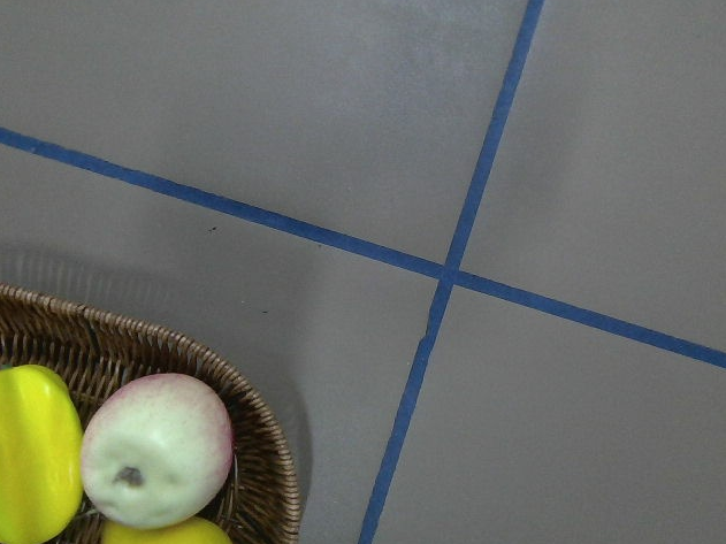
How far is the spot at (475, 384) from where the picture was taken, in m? Around 0.353 m
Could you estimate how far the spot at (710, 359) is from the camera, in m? Around 0.356 m
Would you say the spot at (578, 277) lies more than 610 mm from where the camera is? Nope
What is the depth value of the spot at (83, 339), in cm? Around 32.4 cm
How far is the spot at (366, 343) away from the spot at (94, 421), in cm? Around 16.3 cm
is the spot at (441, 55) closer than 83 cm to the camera Yep
